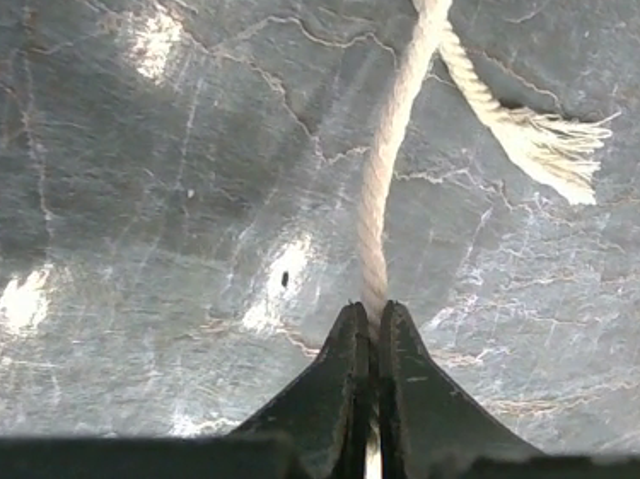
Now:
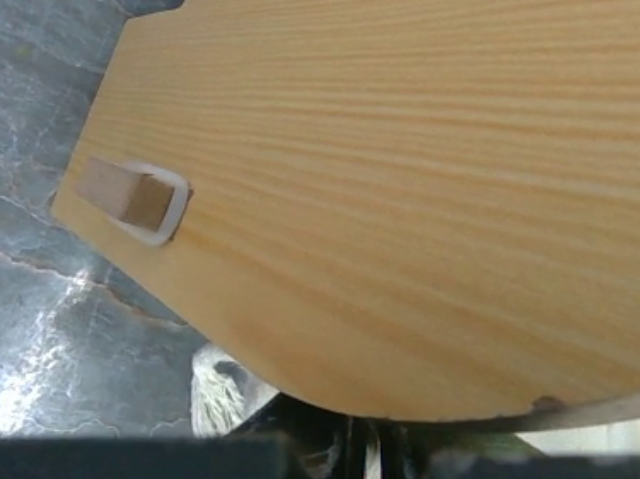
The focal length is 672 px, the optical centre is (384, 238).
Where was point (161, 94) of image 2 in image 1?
out of view
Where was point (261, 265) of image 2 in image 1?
out of view
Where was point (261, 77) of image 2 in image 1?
out of view
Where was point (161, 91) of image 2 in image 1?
out of view
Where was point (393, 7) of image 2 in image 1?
out of view
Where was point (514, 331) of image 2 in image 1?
out of view
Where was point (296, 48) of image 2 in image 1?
out of view
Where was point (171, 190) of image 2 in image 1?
out of view
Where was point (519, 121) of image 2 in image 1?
out of view
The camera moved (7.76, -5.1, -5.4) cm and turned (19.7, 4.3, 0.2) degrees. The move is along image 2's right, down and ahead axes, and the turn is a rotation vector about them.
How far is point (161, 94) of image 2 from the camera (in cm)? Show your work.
In image 1: out of view, so can't triangulate
Estimated depth ≈ 15.7 cm
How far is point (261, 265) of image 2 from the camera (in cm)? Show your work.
In image 1: out of view, so can't triangulate
Estimated depth ≈ 10.6 cm
